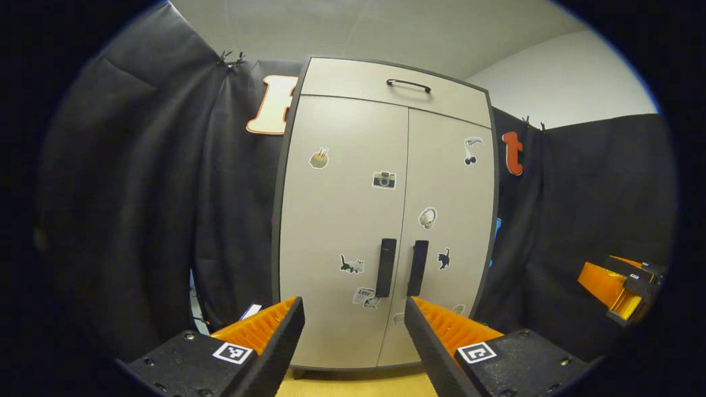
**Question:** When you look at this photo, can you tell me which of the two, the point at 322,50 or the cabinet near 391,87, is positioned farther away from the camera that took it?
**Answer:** The point at 322,50 is further.

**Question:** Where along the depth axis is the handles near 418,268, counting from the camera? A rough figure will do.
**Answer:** Roughly 42 cm.

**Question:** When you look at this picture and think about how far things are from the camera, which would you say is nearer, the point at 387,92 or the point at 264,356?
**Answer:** The point at 264,356, I think.

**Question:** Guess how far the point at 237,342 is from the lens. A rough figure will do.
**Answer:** It's 7 cm away.

